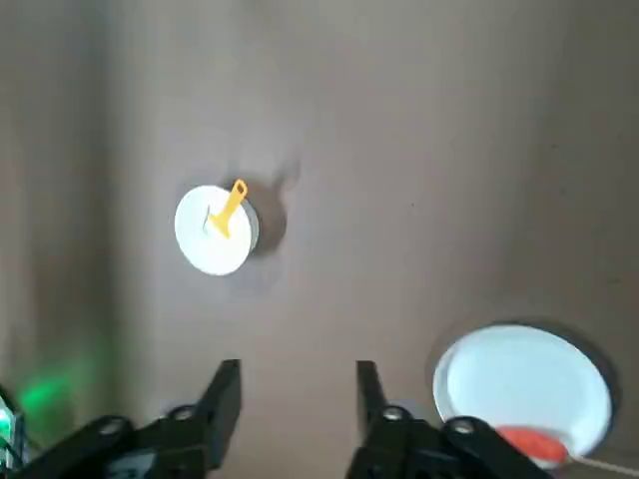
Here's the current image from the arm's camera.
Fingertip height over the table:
337 mm.
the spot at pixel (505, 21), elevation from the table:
0 mm.
